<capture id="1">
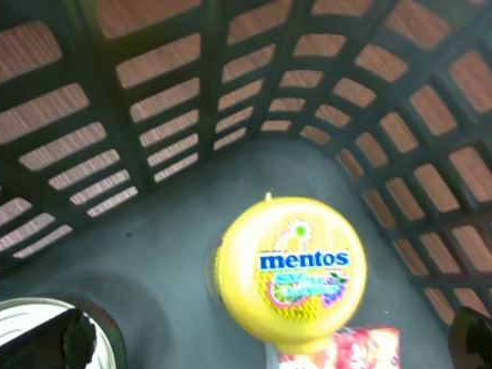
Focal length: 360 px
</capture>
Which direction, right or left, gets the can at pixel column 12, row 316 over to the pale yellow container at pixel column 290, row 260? right
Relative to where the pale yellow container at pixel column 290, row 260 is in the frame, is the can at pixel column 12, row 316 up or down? down
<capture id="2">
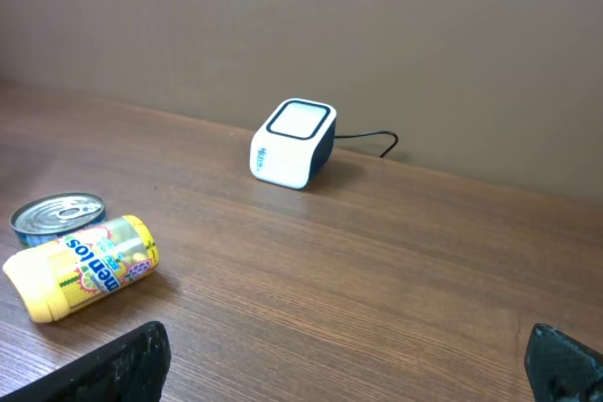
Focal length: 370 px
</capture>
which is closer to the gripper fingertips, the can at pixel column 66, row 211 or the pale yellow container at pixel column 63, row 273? pale yellow container
